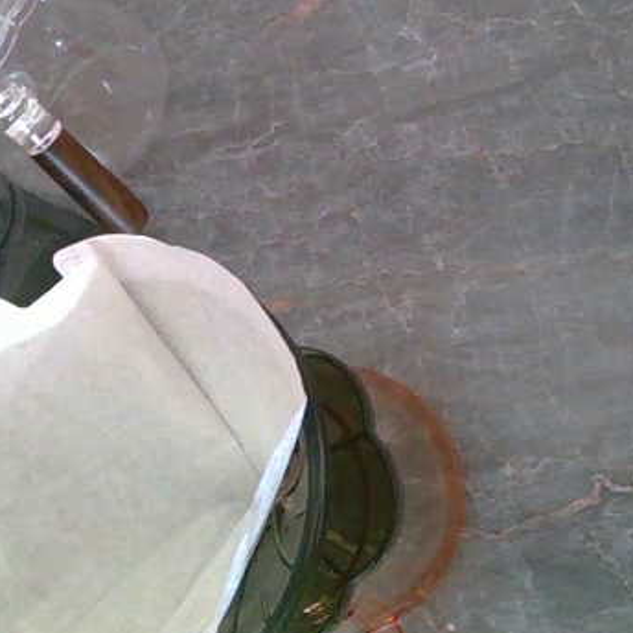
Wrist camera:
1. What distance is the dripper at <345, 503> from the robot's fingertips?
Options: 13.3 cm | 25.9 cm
13.3 cm
